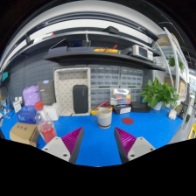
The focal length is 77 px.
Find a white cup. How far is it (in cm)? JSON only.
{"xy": [105, 117], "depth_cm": 40.4}
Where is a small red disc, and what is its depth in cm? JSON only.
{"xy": [128, 120], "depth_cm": 50.1}
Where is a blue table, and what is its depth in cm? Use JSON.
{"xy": [96, 150], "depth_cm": 27.1}
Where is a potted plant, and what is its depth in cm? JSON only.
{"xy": [160, 94], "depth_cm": 50.3}
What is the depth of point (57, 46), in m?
0.414
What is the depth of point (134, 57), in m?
0.506
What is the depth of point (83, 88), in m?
0.514
